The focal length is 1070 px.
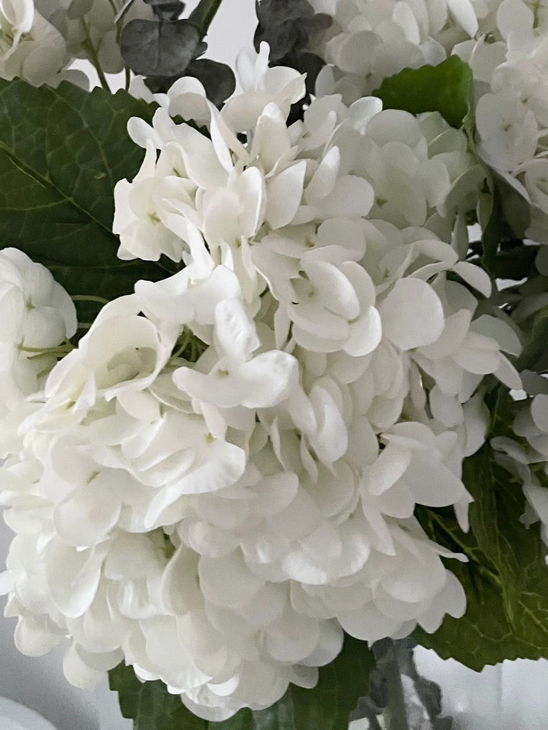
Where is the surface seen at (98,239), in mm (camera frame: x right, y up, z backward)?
(-69, 50, -426)

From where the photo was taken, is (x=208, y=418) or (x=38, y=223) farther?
(x=38, y=223)

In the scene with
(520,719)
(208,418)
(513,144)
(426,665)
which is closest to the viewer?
(208,418)

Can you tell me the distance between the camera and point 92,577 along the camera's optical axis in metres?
0.36

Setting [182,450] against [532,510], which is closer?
[182,450]

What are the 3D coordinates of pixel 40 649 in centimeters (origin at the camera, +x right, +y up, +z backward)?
(-9, -11, -43)

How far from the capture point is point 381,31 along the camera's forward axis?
0.45 metres

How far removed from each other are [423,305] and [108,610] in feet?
0.48

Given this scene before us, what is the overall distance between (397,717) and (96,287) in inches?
10.8

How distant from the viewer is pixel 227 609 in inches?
14.0

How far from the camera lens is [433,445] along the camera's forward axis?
0.34 m

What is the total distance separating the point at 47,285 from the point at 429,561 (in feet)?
0.54

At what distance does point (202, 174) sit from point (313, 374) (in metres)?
0.07

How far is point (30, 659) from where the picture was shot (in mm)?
1323

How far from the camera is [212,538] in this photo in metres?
0.33

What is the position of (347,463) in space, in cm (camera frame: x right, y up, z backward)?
(2, -3, -34)

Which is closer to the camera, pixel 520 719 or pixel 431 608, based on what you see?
pixel 431 608

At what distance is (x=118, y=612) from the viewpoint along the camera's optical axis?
1.21 feet

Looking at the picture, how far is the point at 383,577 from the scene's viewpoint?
348 millimetres

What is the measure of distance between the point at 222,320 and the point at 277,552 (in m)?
0.07

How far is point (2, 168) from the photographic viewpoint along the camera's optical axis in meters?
0.41

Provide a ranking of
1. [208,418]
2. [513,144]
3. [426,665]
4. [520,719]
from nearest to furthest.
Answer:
1. [208,418]
2. [513,144]
3. [426,665]
4. [520,719]

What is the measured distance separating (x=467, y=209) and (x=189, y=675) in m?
0.20
